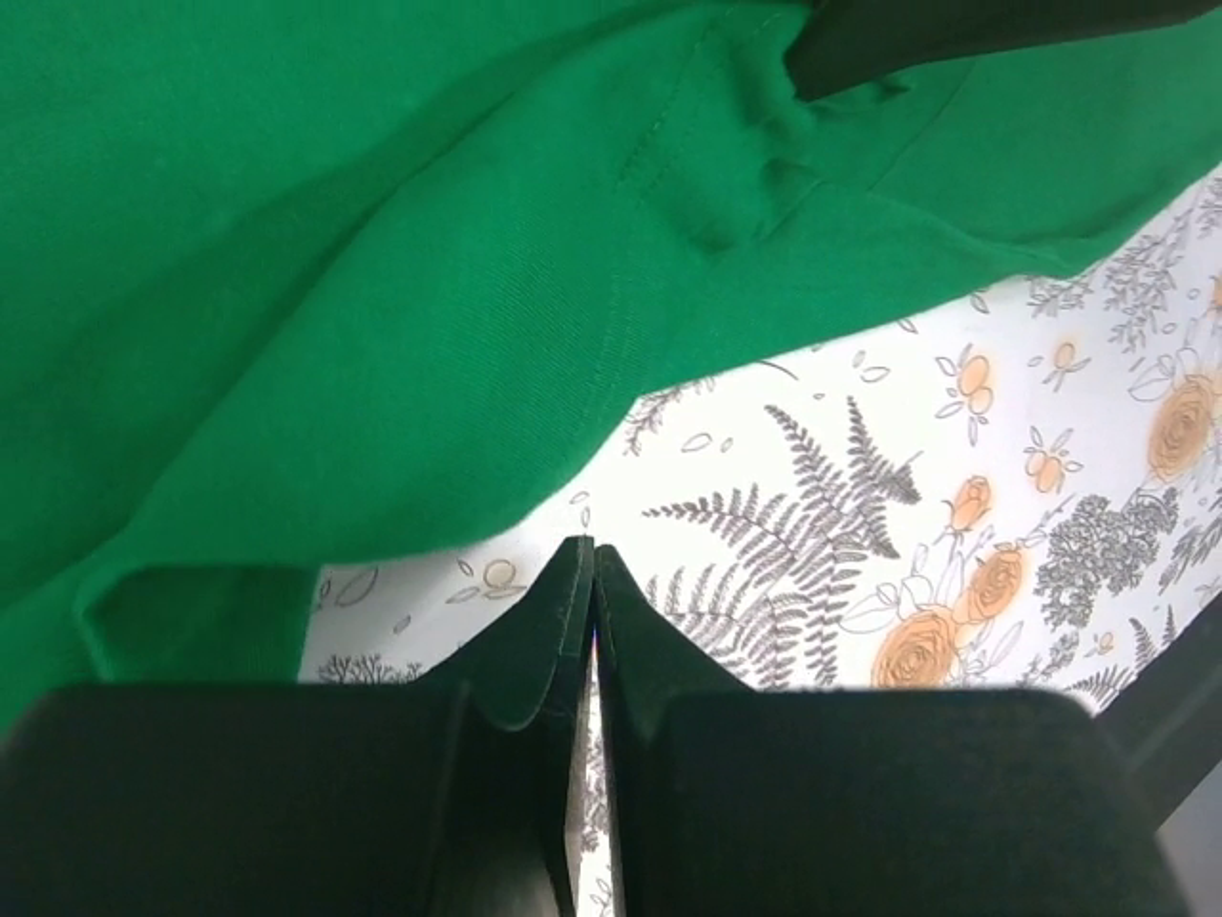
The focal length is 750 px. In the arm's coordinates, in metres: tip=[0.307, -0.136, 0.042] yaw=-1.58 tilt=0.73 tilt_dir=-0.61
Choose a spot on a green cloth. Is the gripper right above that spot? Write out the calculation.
Green cloth: pixel (350, 266)
Going straight down, the gripper lands at: (535, 511)
Error right in the image: about -0.041 m
Error up in the image: about 0.057 m
Image right, in the arm's axes = (cos(yaw), sin(yaw)) = (cos(-1.58), sin(-1.58)) = (-0.009, -1.000)
Image up, in the arm's axes = (-sin(yaw), cos(yaw)) = (1.000, -0.009)
Move = error right * image right + error up * image up = -0.041 * (-0.009, -1.000) + 0.057 * (1.000, -0.009) = (0.057, 0.040) m
Goal = tip + move = (0.307, -0.136) + (0.057, 0.040) = (0.364, -0.096) m
Distance to move = sqrt(0.057^2 + 0.040^2) = 0.070 m
Lined up (within 0.02 m)? 0.070 >= 0.02, so no
